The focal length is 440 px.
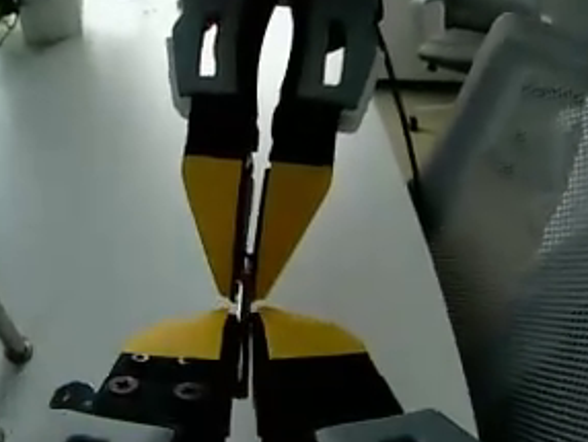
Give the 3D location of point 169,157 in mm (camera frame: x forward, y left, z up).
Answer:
(388, 114, 57)

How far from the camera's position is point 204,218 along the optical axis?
0.141 m

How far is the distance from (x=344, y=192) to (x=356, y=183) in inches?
0.68

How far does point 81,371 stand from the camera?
0.213 metres

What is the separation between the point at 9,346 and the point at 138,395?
18.1 cm

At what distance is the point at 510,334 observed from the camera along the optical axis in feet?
0.824

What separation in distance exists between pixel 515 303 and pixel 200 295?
20.0 centimetres

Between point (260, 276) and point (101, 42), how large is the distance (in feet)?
2.378

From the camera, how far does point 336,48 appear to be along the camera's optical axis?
0.491 ft

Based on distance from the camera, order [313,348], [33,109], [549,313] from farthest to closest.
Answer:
[33,109]
[549,313]
[313,348]

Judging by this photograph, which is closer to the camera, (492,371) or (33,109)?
(492,371)

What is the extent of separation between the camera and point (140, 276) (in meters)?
0.274

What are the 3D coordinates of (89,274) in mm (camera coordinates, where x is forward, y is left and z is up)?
(270, 134, -41)

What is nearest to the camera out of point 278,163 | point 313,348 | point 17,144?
point 313,348

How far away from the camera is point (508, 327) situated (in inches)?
10.00

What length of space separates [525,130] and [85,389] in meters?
0.297

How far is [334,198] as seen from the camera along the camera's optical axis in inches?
13.67

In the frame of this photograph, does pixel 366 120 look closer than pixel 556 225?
No

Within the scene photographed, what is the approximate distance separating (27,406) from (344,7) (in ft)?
0.807

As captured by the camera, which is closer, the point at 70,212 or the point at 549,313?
the point at 549,313

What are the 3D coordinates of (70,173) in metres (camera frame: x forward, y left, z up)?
(0.360, 0.202, 0.037)

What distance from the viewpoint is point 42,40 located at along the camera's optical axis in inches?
26.78

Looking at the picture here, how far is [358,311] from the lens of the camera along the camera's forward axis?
0.852 feet
